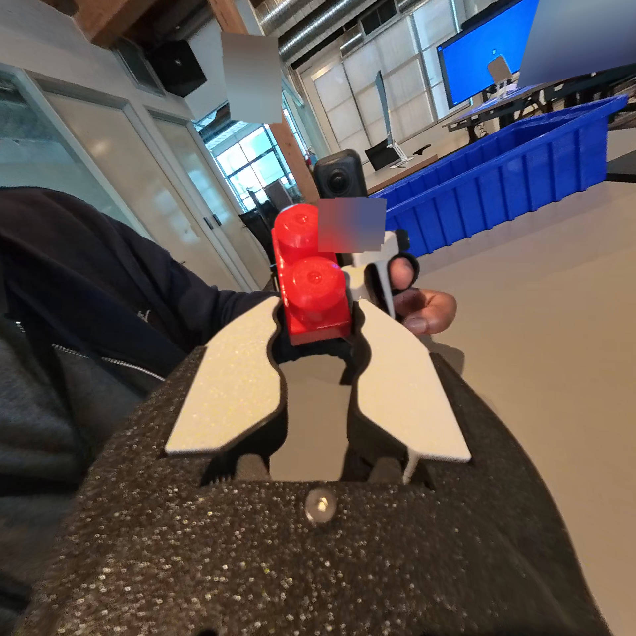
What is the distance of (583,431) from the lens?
16.0 cm

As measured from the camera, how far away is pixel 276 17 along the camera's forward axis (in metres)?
3.48

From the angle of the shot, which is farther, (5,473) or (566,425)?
(5,473)

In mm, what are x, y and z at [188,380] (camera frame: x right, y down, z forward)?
(-39, 19, 80)

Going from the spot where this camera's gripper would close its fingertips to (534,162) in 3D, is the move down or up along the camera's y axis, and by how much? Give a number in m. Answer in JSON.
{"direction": "up", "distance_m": 0.217}

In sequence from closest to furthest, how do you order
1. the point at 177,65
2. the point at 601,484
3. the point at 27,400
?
the point at 601,484 → the point at 27,400 → the point at 177,65

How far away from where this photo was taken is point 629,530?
0.12 m

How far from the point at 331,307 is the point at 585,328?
23.2cm

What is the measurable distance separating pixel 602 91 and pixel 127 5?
4.14 m

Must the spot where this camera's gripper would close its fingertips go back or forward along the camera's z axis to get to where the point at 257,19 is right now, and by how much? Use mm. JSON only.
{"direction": "forward", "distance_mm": 3325}

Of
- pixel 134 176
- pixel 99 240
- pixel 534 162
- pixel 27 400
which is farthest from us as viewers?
pixel 134 176

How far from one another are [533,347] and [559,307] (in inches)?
2.27

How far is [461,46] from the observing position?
3918 millimetres

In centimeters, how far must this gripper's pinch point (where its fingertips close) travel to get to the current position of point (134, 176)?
318.6

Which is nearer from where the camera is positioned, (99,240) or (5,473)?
(5,473)

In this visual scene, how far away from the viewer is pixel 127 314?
0.977 ft

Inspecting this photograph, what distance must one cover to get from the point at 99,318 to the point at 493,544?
0.35m

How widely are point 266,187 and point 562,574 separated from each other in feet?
10.20

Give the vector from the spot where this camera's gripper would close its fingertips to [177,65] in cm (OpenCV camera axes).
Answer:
(-175.0, -313.7, 318.2)

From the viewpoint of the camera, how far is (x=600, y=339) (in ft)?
0.66

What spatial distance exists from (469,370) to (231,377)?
0.22 meters

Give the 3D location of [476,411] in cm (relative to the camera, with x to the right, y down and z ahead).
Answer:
(4.4, 2.6, 7.4)

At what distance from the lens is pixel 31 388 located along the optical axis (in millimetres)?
219

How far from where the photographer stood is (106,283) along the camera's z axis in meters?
0.31

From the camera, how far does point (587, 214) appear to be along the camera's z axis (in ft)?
1.13

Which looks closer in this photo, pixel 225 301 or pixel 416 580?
pixel 416 580

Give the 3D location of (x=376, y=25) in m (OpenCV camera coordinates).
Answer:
(1.071, -5.365, 4.886)
